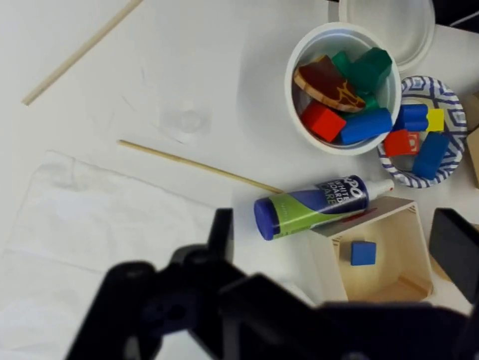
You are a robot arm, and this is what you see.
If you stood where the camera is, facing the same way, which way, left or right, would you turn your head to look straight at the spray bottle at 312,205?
right
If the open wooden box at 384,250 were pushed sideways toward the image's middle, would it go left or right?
left
